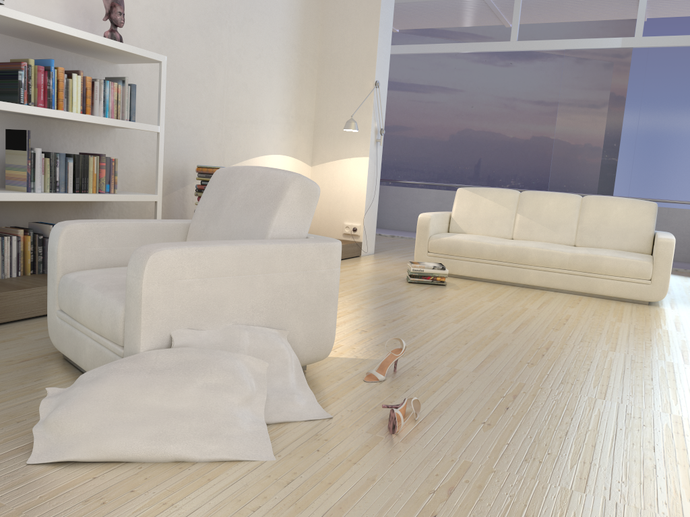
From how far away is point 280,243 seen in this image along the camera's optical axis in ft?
7.34

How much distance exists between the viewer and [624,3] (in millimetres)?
8160

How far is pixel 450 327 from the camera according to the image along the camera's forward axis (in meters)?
3.58

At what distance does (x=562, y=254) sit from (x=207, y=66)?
11.2 feet

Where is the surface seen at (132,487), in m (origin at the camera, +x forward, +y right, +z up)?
(1.55, -0.55, -0.59)

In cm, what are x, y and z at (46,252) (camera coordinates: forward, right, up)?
(343, -172, 4)

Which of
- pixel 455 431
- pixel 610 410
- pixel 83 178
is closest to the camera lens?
pixel 455 431

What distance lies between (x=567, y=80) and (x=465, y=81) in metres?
5.54

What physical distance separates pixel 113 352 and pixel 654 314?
155 inches

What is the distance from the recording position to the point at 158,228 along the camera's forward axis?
2720 millimetres

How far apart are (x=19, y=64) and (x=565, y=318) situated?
3.67 m

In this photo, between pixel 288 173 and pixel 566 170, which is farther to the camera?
pixel 566 170

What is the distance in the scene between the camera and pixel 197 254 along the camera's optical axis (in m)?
1.99

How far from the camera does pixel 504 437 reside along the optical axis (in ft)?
6.69

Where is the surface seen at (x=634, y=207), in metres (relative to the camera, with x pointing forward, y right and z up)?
(5.42, 2.62, 0.46)

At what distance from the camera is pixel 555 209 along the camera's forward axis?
568cm

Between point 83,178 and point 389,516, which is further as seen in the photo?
point 83,178

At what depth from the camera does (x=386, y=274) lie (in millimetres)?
5465

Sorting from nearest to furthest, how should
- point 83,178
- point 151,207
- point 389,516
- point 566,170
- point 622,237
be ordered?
point 389,516 < point 83,178 < point 151,207 < point 622,237 < point 566,170

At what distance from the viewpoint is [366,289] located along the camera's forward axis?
4.61 metres

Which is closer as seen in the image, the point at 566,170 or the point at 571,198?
the point at 571,198

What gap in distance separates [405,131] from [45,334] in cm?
1107

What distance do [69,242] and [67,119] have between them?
126cm
